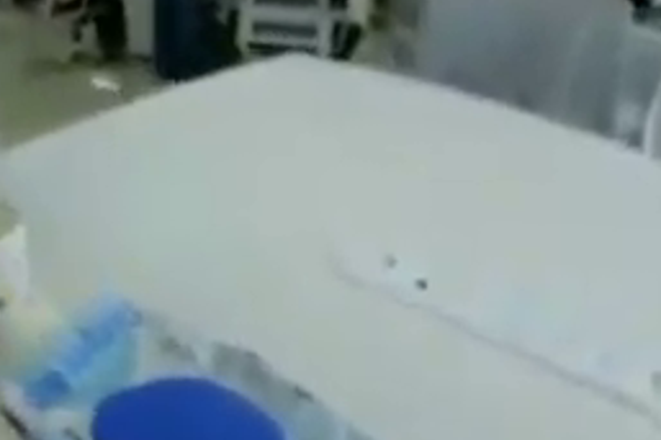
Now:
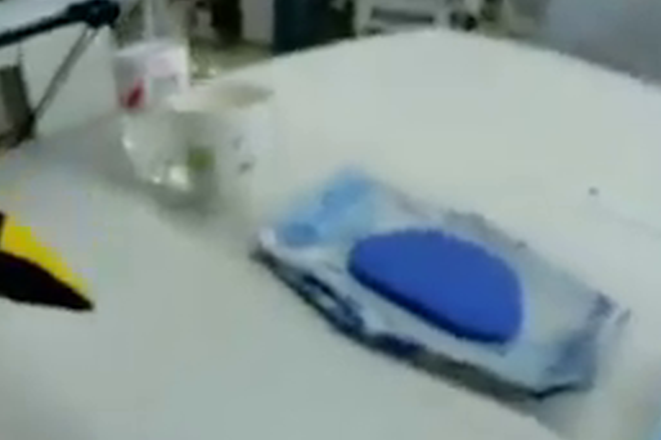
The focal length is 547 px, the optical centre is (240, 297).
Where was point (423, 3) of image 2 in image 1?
[305, 14]
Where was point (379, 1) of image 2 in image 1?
[260, 13]
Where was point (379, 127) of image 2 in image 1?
[187, 207]
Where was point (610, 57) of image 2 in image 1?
[489, 78]
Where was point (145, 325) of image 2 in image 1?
out of view
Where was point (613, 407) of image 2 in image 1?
out of view
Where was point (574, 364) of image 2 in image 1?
out of view
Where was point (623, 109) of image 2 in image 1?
[489, 151]
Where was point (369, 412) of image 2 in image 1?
out of view
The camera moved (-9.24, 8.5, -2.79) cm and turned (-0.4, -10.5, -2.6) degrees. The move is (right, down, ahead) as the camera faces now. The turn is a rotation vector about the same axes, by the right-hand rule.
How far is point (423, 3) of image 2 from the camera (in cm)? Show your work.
In image 1: (305, 14)
Lens distortion: too large to triangulate
Depth ~ 233.3 cm
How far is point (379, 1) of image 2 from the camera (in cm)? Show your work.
In image 1: (260, 13)
Lens distortion: too large to triangulate
Depth ~ 246.9 cm
